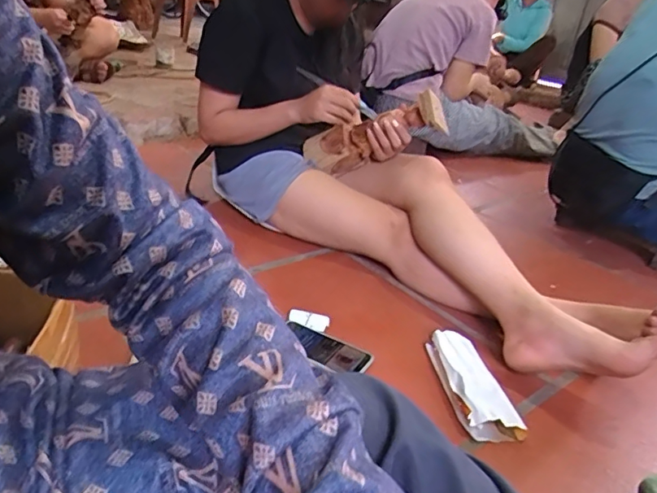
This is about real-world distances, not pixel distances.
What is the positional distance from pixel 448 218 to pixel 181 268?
0.734 meters

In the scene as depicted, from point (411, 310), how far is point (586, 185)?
59.2cm

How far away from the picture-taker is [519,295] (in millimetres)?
820

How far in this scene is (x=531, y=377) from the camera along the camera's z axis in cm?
81.0

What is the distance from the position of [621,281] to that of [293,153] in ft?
2.590

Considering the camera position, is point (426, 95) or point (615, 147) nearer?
point (426, 95)

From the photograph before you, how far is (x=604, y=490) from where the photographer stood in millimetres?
630

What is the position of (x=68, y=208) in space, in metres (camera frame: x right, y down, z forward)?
(-0.134, -0.020, 0.258)

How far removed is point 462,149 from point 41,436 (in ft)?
5.580

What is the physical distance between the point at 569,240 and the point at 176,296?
1.242 metres

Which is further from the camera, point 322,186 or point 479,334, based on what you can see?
point 322,186

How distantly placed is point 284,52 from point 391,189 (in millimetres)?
364

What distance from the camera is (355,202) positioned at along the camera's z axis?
1.063 metres

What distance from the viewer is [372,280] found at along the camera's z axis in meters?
1.048

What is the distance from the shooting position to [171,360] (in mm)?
283

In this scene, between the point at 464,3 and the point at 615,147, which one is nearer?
the point at 615,147

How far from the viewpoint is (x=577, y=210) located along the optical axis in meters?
1.324

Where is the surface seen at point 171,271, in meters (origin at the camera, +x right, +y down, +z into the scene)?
(-0.091, 0.014, 0.291)

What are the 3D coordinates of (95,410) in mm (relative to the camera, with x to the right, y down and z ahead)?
(-149, 105, 319)

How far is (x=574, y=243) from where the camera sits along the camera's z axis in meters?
1.296

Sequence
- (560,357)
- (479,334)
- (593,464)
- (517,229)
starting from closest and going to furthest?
(593,464) → (560,357) → (479,334) → (517,229)

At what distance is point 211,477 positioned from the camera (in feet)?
0.962

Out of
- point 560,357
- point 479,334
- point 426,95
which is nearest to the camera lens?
point 560,357
